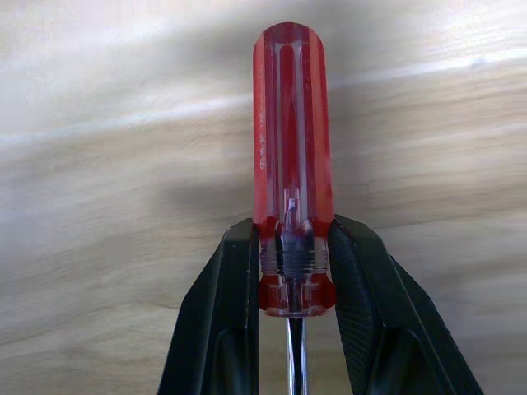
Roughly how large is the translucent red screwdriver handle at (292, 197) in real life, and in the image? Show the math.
True size: about 8.4 cm
Edges: (291, 22), (294, 316)
Size in pixels = sqrt((294 - 291)^2 + (316 - 22)^2) = 294 px
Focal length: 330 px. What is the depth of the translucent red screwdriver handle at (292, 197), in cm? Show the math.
Depth = focal length * true size / size in pixels = 330 * 8.4 / 294 = 9.4 cm
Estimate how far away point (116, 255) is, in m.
0.116
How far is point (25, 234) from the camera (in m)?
0.120
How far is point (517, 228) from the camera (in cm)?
10.6
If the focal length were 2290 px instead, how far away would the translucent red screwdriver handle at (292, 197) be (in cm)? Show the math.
Depth = focal length * true size / size in pixels = 2290 * 8.4 / 294 = 65.4 cm
